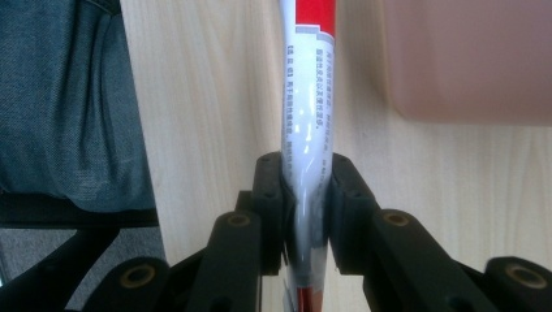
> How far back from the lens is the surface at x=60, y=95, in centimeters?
23.3 cm.
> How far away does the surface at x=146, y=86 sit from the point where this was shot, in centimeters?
18.1 cm.
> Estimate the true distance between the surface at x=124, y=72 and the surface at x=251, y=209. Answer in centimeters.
23.5 cm.
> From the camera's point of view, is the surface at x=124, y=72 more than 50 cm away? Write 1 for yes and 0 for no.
0
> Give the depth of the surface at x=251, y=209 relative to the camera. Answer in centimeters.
7.6 cm.
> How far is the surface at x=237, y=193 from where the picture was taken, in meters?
0.192 m.
